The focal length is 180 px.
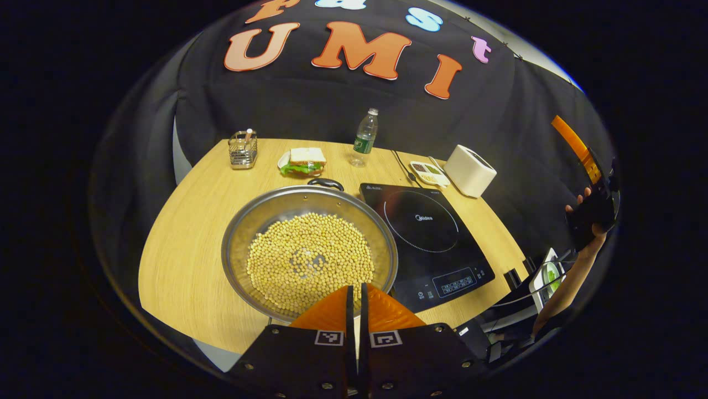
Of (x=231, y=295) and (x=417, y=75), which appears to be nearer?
(x=231, y=295)

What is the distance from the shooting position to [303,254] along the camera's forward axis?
0.30 meters

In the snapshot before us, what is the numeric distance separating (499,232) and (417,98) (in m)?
0.67

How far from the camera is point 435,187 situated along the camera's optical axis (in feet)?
2.01

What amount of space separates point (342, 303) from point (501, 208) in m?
1.10

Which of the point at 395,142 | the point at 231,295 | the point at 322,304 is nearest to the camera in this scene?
the point at 322,304

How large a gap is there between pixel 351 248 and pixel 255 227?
18.6 centimetres

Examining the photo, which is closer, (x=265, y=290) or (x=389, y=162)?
(x=265, y=290)

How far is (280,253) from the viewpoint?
0.938 ft

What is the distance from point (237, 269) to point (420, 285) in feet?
1.00

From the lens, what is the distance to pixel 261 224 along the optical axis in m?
0.30

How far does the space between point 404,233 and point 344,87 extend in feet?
2.09

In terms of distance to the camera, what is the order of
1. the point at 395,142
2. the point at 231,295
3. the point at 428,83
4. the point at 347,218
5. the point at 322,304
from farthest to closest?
the point at 395,142
the point at 428,83
the point at 347,218
the point at 231,295
the point at 322,304

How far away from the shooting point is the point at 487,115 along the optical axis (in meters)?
0.51

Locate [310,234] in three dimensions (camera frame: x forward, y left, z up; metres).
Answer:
(0.331, 0.084, -0.073)

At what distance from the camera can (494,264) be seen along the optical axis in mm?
369

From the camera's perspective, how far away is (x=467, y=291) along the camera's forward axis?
0.25m

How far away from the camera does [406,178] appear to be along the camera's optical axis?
61.6cm

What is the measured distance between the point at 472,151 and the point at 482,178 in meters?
0.21

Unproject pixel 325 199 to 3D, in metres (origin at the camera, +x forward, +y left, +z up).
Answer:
(0.350, 0.057, 0.006)

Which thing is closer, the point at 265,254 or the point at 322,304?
the point at 322,304

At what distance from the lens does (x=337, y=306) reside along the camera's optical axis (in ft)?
0.33

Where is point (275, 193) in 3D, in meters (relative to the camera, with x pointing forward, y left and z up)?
(0.308, 0.147, 0.018)
